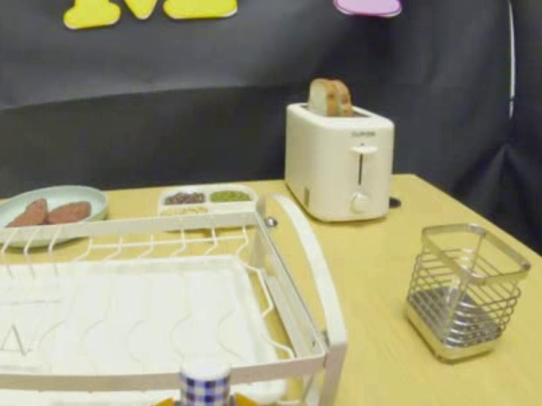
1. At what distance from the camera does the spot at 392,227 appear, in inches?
23.6in
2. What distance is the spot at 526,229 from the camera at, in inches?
37.8in
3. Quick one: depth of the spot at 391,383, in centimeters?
30.8cm
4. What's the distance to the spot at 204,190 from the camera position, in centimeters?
71.8cm
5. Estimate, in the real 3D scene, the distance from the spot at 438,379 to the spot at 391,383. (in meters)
0.043m
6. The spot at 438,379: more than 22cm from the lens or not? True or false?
true
